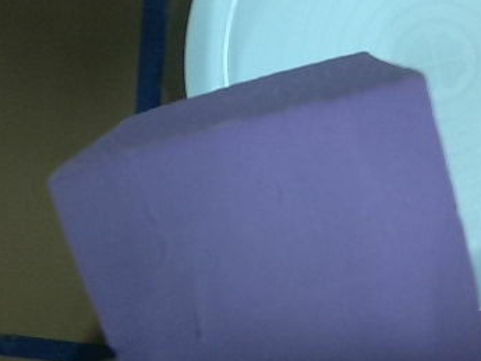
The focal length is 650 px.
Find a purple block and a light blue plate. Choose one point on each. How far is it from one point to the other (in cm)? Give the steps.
Purple block: at (278, 241), depth ≈ 10.9 cm
Light blue plate: at (438, 32), depth ≈ 24.2 cm
Offset across the image ≈ 8.1 cm
Depth offset = 24.2 - 10.9 = 13.3 cm
Distance = sqrt(offset across the image^2 + depth offset^2) = sqrt(8.1^2 + 13.3^2) = 15.6 cm
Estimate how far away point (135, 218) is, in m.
0.109
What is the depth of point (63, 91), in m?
0.255
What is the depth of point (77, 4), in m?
0.250
